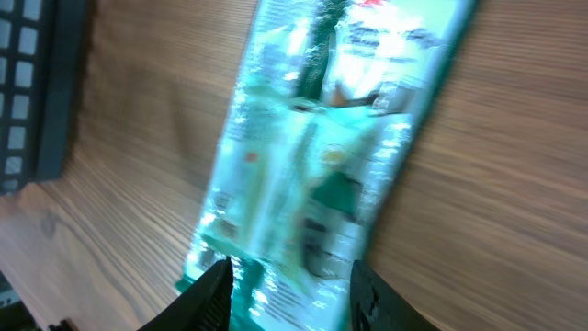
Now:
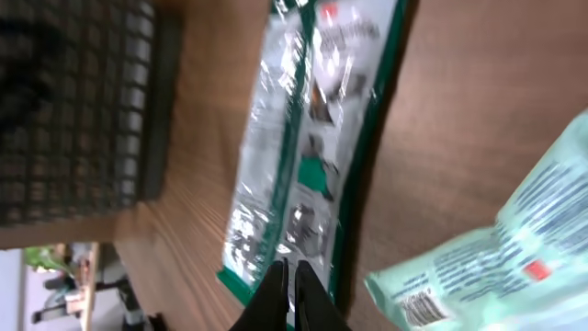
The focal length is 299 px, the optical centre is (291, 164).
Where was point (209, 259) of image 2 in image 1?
[154, 261]
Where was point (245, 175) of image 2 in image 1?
[226, 174]
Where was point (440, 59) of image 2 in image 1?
[497, 87]
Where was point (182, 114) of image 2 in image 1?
[103, 73]
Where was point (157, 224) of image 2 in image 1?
[58, 210]
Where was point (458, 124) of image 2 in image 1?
[509, 158]
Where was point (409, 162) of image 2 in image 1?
[447, 187]
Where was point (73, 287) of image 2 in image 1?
out of view
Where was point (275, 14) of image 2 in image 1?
out of view
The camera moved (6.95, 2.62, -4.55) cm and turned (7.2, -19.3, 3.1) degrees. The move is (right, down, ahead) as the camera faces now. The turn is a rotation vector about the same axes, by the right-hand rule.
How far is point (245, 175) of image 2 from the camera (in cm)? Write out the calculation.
Match in image 1: (226, 174)
Lens distortion: small
Corrected for the turn = (226, 174) rotated by (-7.2, 19.3, -3.1) degrees = (329, 213)
Parallax in x = 329 - 245 = 84 px
Pixels from centre = 329 - 291 = 38 px
Depth = (focal length × move right - pixels from centre × move ahead) / parallax = (299 × 6.95 - 38 × (-4.55)) / 84 = (2078.05 - (-172.9)) / 84 = 2250.95 / 84 = 26.8 cm
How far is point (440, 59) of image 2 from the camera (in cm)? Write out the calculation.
Match in image 1: (497, 87)
Lens distortion: small
Corrected for the turn = (497, 87) rotated by (-7.2, 19.3, -3.1) degrees = (682, 87)
Parallax in x = 682 - 440 = 242 px
Pixels from centre = 682 - 291 = 391 px
Depth = (focal length × move right - pixels from centre × move ahead) / parallax = (299 × 6.95 - 391 × (-4.55)) / 242 = (2078.05 - (-1779.05)) / 242 = 3857.1 / 242 = 15.9 cm
